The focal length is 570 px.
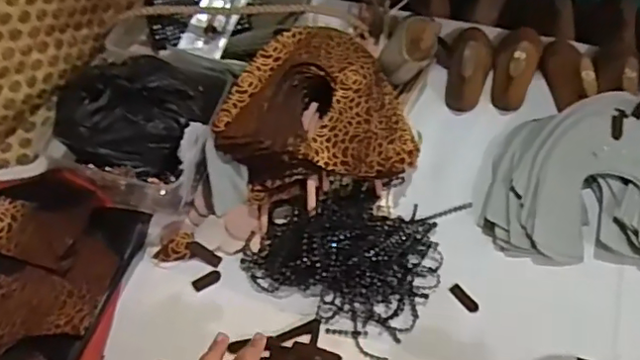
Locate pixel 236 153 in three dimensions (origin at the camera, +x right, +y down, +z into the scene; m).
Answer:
(-0.082, -0.026, 0.558)

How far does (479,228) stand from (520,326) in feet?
0.343

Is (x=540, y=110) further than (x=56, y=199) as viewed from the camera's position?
Yes

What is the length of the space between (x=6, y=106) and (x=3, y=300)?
0.227 metres

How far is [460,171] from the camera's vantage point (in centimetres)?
61.5

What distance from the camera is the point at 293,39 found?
0.612 metres

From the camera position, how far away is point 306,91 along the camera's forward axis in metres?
0.602

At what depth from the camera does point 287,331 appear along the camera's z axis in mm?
508

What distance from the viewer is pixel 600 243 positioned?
0.548 m

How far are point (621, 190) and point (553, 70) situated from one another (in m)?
0.171

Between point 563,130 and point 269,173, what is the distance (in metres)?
0.312

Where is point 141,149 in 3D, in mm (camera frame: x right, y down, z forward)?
(-174, -29, 556)

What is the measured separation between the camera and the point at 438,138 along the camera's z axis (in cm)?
64.7

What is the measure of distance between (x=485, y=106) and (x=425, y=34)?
0.120 metres

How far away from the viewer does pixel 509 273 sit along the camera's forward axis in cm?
54.2

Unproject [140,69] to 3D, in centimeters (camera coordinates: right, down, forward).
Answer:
(-18.6, -11.4, 59.2)

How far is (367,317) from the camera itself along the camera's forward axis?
0.512m

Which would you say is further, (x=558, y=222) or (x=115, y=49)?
(x=115, y=49)

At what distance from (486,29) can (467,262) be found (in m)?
0.343

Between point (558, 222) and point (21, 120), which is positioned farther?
point (21, 120)

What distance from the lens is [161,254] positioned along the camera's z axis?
0.550 m
